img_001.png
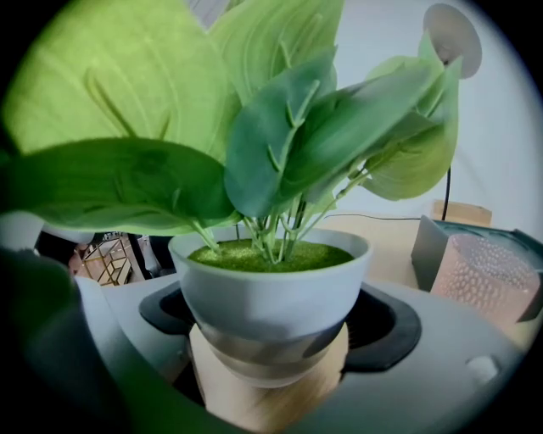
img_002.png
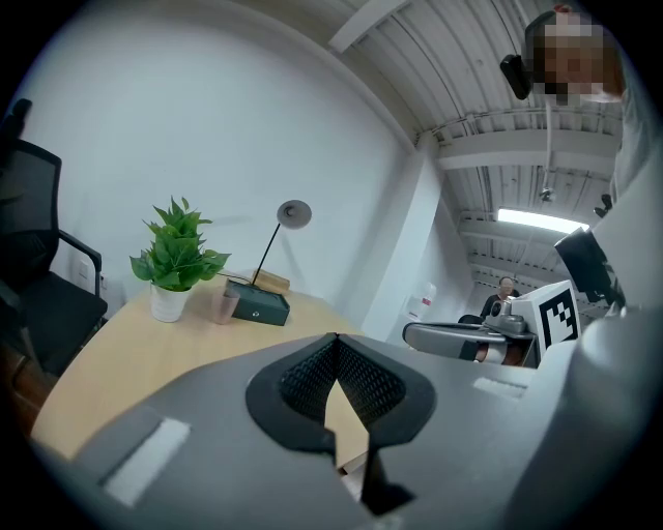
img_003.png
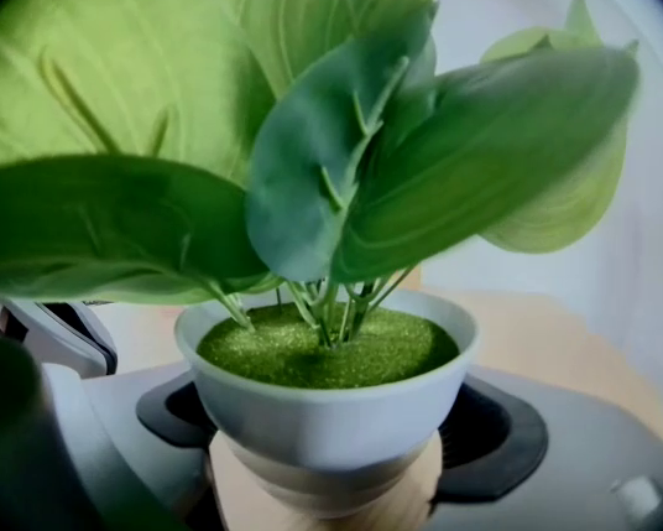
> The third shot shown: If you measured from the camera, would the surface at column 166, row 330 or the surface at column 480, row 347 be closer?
The surface at column 480, row 347
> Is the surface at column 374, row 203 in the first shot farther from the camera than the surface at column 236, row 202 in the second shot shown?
No
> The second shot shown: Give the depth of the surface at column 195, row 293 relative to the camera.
43.5 centimeters
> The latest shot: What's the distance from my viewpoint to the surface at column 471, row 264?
44.4 centimeters
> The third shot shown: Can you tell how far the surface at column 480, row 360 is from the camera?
15.4 centimeters
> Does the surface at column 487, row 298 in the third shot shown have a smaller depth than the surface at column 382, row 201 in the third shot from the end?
Yes
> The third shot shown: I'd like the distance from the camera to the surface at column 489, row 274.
41.5 centimeters
